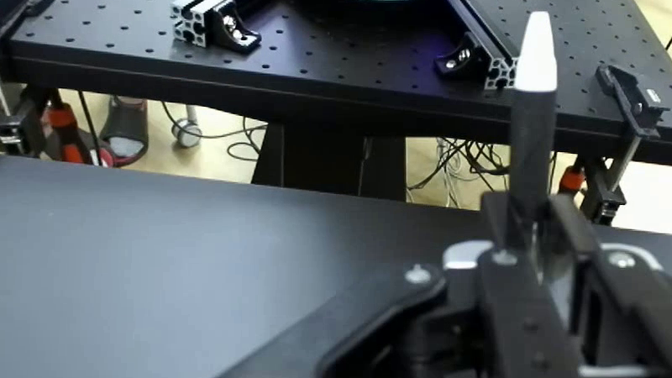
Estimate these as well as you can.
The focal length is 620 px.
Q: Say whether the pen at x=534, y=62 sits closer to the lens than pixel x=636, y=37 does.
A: yes
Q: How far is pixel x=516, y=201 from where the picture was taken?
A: 16 cm
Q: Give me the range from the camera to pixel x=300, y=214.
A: 47 cm
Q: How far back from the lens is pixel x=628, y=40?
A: 59 cm
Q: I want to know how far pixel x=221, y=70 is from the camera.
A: 49 cm
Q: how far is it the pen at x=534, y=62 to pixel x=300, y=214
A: 33 cm
